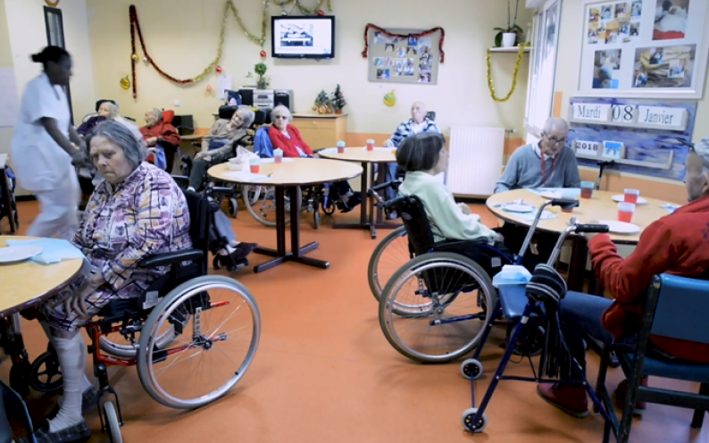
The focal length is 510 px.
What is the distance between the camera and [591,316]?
1818 mm

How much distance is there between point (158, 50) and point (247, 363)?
5525 millimetres

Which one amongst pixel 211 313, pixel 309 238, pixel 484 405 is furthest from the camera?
pixel 309 238

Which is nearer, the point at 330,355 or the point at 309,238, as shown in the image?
the point at 330,355

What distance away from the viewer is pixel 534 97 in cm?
512

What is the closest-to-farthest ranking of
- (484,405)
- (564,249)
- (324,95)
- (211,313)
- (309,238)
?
(484,405)
(211,313)
(564,249)
(309,238)
(324,95)

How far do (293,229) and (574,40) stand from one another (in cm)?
246

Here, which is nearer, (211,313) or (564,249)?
(211,313)

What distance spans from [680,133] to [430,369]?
2022mm

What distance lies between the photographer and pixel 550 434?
1.94 meters

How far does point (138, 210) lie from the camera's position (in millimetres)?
1889

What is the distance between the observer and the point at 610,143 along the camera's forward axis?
11.2 feet

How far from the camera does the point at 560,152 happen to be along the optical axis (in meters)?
3.17

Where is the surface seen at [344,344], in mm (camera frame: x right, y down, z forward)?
(-52, 622, 2596)

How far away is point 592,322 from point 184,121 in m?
5.66

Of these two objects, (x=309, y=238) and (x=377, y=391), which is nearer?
(x=377, y=391)

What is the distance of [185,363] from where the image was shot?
2.41m

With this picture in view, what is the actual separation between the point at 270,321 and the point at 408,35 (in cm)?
428

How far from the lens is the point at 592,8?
3495 mm

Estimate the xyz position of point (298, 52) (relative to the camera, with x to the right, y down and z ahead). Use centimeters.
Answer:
(-67, -203, 613)

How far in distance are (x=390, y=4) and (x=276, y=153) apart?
2.88 metres

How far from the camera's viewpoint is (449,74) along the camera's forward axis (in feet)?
19.6

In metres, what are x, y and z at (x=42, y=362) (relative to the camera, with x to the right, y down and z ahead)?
(-1.23, 0.55, 2.02)
